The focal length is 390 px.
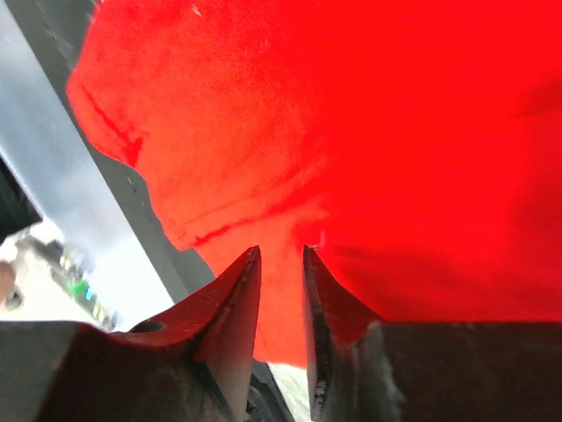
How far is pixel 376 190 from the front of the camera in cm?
13.8

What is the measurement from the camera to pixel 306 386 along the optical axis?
0.883ft

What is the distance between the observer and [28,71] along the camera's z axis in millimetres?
314

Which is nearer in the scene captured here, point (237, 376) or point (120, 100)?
point (237, 376)

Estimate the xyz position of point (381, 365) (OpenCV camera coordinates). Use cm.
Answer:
(1.0, 1.5, 3.7)

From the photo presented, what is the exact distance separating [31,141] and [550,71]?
48.1cm

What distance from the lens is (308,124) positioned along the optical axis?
145 millimetres

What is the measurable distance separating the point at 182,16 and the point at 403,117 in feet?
0.34

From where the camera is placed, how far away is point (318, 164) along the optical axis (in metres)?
0.15

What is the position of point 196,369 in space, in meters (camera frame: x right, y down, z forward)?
(-0.014, 0.027, 0.066)

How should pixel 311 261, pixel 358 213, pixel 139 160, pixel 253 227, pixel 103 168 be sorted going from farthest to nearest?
pixel 103 168, pixel 139 160, pixel 253 227, pixel 358 213, pixel 311 261

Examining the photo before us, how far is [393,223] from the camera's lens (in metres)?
0.14

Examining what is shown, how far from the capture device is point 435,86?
10.4 centimetres

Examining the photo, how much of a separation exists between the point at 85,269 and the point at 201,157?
493mm

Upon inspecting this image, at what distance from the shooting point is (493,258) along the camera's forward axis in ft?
0.39

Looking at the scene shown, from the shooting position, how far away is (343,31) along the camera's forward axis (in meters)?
0.12

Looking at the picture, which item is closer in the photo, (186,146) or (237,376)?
(237,376)

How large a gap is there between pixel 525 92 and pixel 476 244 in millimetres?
50

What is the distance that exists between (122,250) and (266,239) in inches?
9.76

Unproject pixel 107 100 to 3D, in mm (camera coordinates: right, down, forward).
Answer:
(-100, -64, 224)

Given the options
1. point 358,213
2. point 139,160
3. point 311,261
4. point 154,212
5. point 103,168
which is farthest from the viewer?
point 103,168

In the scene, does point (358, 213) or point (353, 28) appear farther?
point (358, 213)
